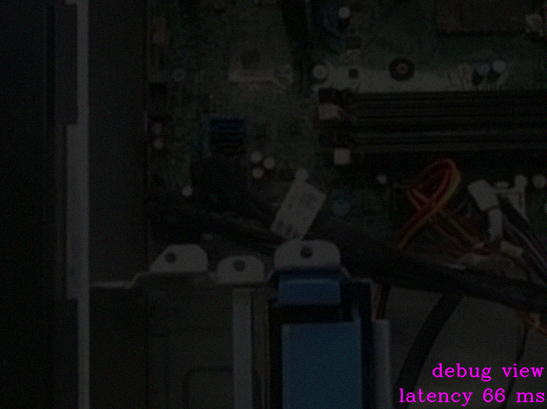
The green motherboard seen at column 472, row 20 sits 0.335 m from the camera.
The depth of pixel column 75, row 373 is 0.179 m.
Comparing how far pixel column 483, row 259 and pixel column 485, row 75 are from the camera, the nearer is pixel column 483, row 259.
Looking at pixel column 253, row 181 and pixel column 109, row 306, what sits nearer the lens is pixel column 109, row 306.
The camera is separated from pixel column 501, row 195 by 0.300 m.
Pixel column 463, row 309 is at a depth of 0.337 m.
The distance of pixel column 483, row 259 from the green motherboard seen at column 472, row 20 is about 0.127 m.
